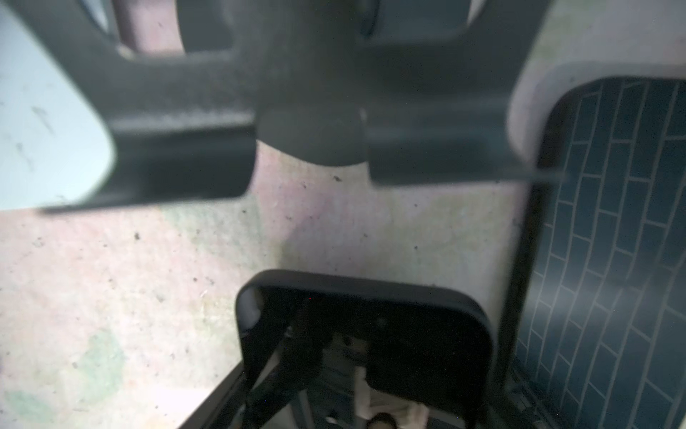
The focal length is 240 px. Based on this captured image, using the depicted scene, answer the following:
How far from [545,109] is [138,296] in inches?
6.04

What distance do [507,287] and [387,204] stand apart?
53 millimetres

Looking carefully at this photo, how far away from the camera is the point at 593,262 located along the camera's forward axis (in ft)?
0.26

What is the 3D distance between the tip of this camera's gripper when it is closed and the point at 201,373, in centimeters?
5.9

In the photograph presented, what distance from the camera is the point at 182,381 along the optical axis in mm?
98

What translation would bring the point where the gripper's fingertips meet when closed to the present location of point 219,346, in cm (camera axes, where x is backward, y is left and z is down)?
(0.0, 5.0, -0.5)

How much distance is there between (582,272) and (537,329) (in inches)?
0.90

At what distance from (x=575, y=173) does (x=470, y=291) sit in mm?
47

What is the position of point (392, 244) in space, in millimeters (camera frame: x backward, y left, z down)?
(-86, -15, 7)

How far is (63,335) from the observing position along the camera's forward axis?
3.67 inches

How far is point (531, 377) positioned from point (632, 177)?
7.0cm

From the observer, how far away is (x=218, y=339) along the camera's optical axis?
9.4 centimetres

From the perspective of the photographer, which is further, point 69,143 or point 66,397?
point 66,397

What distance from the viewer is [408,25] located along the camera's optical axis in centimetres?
7.1

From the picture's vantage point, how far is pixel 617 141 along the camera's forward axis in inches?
2.79

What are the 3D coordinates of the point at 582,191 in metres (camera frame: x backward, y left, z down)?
(-0.074, -0.072, -0.009)

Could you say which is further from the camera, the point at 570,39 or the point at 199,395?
the point at 199,395

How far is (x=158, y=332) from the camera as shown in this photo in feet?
0.31

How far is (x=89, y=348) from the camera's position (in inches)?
3.72

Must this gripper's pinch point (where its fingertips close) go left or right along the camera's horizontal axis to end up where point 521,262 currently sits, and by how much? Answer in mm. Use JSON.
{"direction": "right", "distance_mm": 61}

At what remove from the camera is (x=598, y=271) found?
7.9 cm

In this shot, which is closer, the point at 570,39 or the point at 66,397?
the point at 570,39

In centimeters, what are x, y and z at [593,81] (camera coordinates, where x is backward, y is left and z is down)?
(-7.3, -7.3, -4.0)

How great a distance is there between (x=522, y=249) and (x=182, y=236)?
0.392 feet

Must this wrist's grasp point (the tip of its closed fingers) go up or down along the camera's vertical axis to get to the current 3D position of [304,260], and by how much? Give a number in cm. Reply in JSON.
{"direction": "up", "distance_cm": 3.8}
